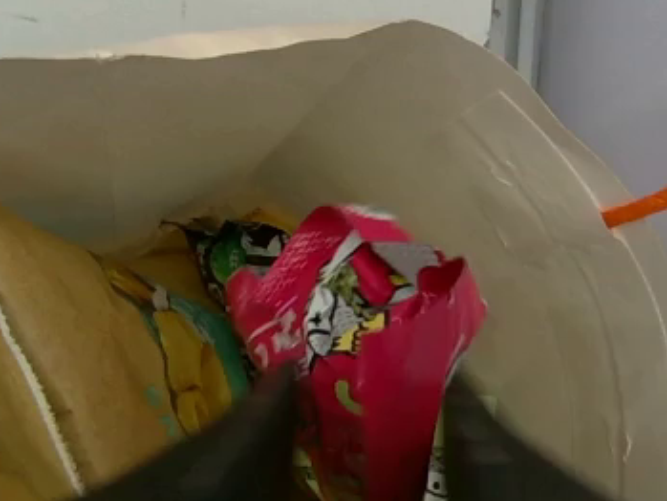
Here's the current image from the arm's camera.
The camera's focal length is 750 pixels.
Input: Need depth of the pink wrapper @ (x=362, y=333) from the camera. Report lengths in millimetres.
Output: 127 millimetres
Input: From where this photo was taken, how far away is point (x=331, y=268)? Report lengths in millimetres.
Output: 141 millimetres
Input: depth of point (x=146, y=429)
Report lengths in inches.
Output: 6.6 inches
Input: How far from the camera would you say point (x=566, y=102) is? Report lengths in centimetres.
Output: 45.5 centimetres
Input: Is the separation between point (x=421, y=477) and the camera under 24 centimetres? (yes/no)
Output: yes
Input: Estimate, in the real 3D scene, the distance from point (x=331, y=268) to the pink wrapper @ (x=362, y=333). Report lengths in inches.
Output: 0.7 inches
